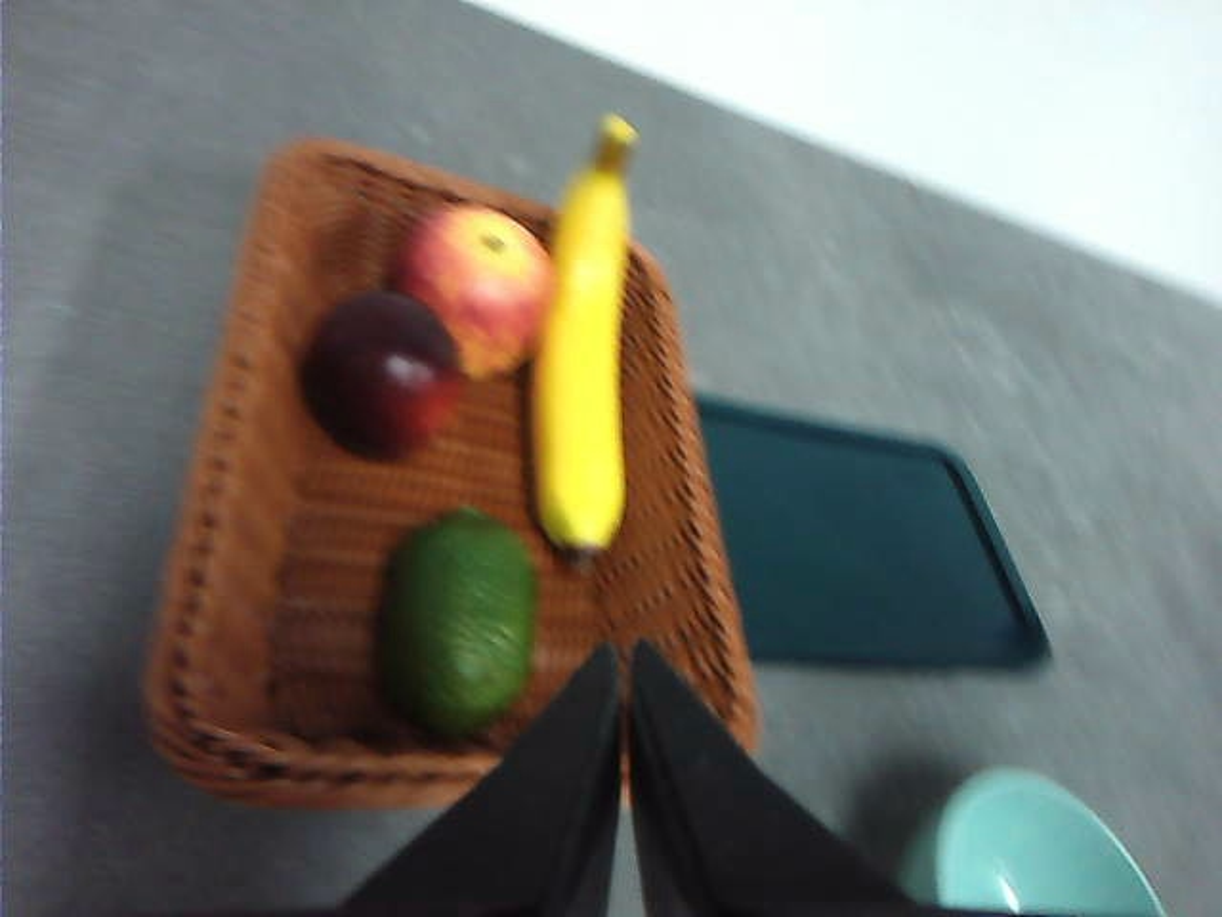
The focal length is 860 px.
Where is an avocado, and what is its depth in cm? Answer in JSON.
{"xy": [455, 623], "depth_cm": 28.6}
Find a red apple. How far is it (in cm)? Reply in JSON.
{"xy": [480, 285], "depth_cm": 36.6}
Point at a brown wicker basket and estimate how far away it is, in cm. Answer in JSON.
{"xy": [231, 575], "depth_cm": 27.0}
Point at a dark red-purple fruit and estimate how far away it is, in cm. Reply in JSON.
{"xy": [379, 373], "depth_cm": 32.8}
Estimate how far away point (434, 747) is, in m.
0.287
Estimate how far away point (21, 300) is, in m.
0.344
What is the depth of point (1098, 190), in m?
0.884
